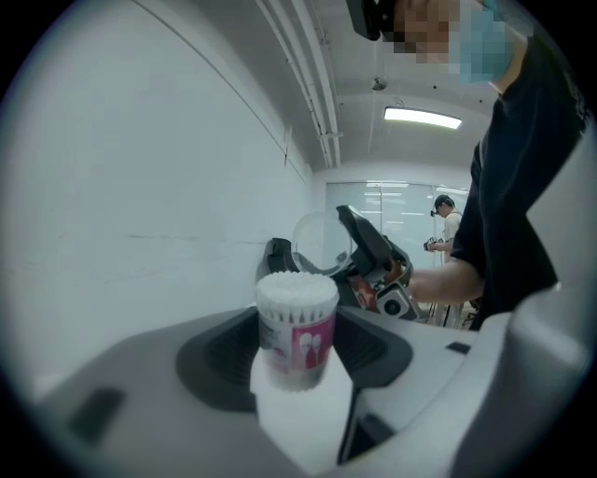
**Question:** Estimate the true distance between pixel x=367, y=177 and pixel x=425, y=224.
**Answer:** Around 1.44 meters

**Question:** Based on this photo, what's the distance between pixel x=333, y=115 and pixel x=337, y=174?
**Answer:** Around 1.29 meters

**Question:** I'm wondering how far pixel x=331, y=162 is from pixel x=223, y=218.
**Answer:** Around 2.50 meters

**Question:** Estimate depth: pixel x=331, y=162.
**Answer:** Around 2.54 meters

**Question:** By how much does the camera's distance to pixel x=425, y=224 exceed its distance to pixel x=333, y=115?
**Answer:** Around 0.67 meters

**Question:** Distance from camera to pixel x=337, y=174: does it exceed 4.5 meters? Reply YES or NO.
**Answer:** NO

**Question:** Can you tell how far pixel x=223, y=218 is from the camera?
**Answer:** Around 0.79 meters

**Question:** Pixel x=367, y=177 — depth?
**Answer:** Around 2.46 meters

